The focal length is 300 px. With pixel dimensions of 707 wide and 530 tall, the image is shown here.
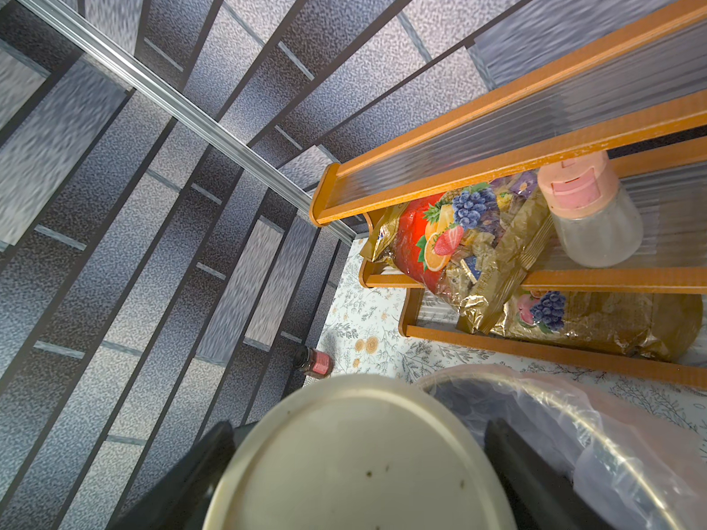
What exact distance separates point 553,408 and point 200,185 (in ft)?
2.508

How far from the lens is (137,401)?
2.026 ft

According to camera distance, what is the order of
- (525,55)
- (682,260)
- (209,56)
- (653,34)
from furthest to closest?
1. (209,56)
2. (525,55)
3. (682,260)
4. (653,34)

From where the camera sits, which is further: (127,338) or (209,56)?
(127,338)

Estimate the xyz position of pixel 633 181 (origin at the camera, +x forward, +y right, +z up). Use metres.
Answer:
(0.309, 0.291, 0.080)

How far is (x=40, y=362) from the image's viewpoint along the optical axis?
530 mm

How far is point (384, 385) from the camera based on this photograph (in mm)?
89

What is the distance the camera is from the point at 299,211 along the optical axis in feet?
2.924

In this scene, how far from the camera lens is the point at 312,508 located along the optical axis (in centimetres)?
7.4

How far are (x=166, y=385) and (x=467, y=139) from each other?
0.724m

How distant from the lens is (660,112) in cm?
18.7

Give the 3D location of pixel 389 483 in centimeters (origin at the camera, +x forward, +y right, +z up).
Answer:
(7.6, 0.9, -5.2)

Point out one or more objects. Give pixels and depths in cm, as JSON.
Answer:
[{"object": "snack bag", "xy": [456, 243], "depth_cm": 37.0}, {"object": "pink-capped shaker", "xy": [587, 214], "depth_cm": 24.9}, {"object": "cream lid", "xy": [355, 461], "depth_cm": 7.9}]

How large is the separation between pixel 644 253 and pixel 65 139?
878 millimetres

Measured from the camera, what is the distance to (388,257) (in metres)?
0.519

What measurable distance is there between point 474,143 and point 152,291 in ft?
2.189

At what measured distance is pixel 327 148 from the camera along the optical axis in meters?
0.672

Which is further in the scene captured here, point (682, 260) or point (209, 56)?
point (209, 56)
